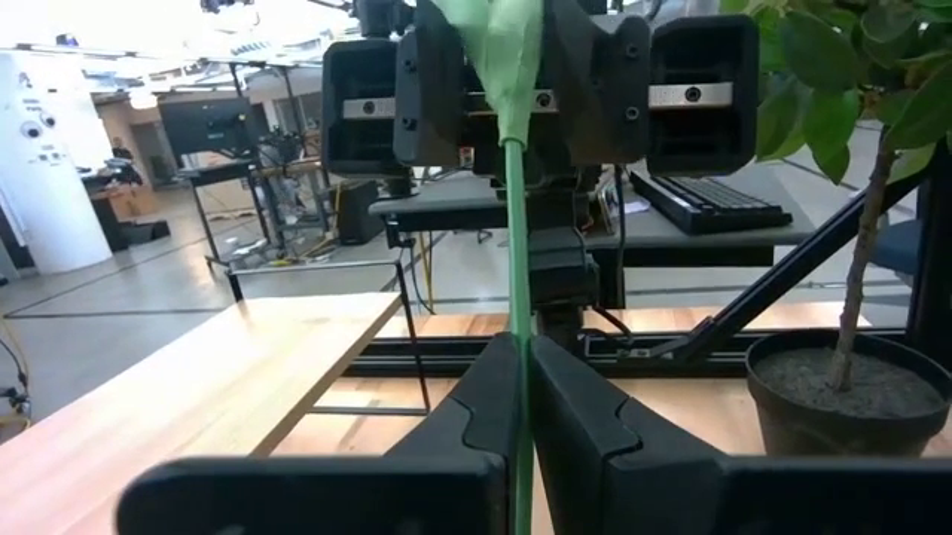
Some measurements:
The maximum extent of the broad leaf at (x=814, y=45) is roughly 4.6 cm.
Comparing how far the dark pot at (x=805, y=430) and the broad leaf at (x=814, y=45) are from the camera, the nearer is the broad leaf.
